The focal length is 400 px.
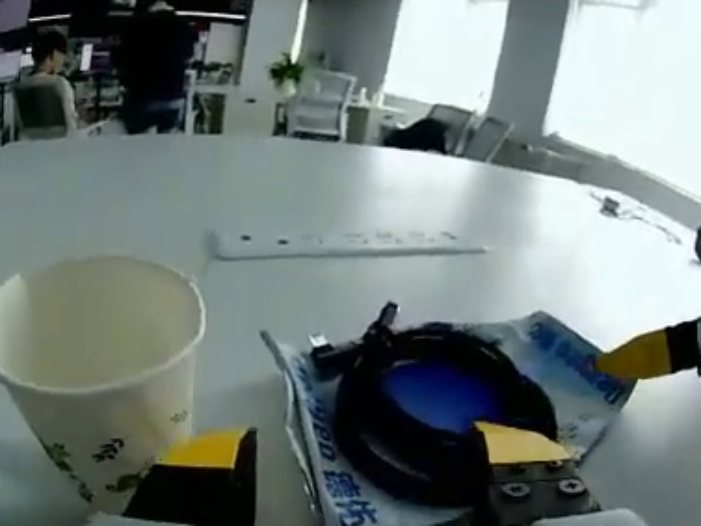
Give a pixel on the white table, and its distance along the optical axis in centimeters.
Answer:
(330, 188), 53.6 centimeters

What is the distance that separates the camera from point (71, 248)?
10.62 inches

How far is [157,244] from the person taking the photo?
30.4cm

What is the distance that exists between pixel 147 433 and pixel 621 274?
57.4 centimetres

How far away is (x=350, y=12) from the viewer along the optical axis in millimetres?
4640

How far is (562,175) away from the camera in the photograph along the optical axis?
2128 millimetres

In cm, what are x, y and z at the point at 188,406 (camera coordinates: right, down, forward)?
(-4.9, 4.3, 10.6)

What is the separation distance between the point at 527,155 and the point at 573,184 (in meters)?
1.107

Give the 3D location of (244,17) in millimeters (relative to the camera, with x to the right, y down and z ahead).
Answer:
(-1517, -3525, 4730)

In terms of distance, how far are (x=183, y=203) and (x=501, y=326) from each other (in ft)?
1.100

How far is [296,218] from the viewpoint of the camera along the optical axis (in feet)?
1.349

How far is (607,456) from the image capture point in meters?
0.169

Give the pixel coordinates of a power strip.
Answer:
(344, 244)

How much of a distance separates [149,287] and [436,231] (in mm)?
374

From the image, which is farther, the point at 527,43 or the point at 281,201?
the point at 527,43

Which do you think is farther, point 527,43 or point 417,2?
point 417,2

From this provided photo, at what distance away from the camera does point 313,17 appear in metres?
5.518

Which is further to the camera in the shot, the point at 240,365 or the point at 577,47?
the point at 577,47

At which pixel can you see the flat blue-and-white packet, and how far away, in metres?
(441, 413), 0.176 metres

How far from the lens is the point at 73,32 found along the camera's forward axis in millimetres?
2041

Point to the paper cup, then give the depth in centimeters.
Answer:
(93, 374), 12.2 centimeters
